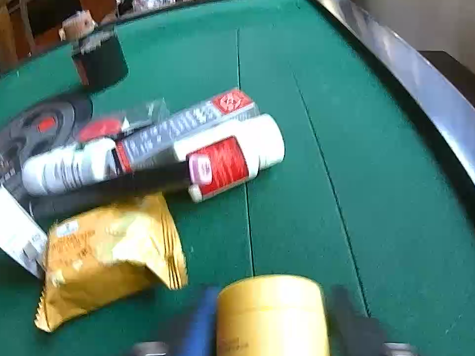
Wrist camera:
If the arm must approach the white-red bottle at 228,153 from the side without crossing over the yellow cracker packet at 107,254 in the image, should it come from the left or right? Right.
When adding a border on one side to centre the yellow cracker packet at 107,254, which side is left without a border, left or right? Right.
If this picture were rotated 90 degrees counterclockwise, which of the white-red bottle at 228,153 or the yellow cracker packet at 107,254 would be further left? The white-red bottle.
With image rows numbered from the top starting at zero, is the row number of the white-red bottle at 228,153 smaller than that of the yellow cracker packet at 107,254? Yes.
